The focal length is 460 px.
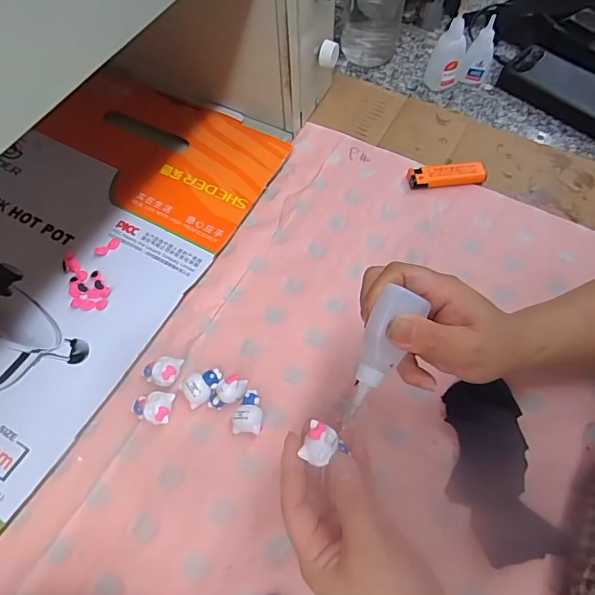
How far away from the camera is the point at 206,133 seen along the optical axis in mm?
509

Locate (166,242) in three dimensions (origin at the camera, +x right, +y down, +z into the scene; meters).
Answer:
(-0.128, -0.054, 0.444)

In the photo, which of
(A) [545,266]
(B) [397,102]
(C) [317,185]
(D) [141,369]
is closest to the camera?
(D) [141,369]

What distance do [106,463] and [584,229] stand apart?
0.49m

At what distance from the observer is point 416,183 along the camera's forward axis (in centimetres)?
48.2

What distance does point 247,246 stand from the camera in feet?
1.50

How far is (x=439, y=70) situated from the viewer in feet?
1.80

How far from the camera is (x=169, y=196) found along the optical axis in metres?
0.47

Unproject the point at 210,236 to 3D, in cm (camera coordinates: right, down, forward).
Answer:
(-8.6, -6.1, 44.9)

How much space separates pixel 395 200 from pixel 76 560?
42.3cm

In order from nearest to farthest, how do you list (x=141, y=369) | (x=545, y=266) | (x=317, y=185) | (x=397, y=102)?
1. (x=141, y=369)
2. (x=545, y=266)
3. (x=317, y=185)
4. (x=397, y=102)

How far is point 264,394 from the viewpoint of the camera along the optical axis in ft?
1.26

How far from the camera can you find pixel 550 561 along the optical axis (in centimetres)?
32.2

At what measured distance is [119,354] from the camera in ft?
1.27

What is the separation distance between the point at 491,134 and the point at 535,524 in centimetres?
40.3

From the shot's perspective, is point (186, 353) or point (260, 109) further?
point (260, 109)

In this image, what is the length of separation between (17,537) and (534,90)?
26.27 inches

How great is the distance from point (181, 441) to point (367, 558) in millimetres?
176

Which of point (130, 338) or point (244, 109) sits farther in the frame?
point (244, 109)

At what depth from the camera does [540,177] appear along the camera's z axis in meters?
0.49

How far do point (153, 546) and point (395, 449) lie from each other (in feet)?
0.64

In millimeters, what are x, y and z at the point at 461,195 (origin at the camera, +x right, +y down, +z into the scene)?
(173, -107, 478)

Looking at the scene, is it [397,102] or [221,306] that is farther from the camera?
[397,102]
